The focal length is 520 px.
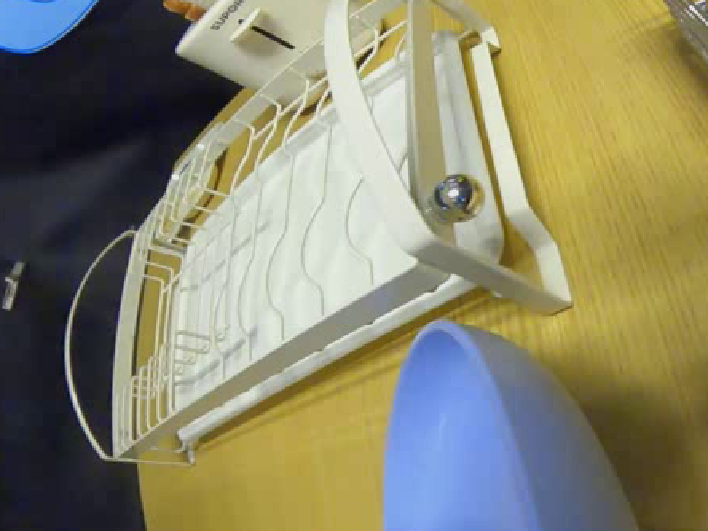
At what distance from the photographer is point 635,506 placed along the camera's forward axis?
0.473ft

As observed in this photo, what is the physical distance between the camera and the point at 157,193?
0.976m

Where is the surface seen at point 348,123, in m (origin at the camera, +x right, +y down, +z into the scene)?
(-0.005, -0.047, 0.149)

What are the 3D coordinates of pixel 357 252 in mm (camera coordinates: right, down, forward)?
(2, -9, 314)

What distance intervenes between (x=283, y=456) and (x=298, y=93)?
344 mm

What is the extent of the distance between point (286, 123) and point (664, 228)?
411mm

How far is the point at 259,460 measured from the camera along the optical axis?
0.339 metres

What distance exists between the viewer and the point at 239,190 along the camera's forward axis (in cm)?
49.5

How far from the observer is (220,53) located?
1.358ft

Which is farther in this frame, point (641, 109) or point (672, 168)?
point (641, 109)

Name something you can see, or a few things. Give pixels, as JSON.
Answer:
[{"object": "plate", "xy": [503, 479]}]

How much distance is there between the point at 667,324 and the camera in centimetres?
16.4

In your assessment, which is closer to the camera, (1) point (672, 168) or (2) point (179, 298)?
(1) point (672, 168)

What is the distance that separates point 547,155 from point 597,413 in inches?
5.88

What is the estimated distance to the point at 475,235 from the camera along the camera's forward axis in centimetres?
24.1

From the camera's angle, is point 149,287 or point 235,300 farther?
point 149,287

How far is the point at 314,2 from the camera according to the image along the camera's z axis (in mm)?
402

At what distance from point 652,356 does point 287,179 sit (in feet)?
1.106
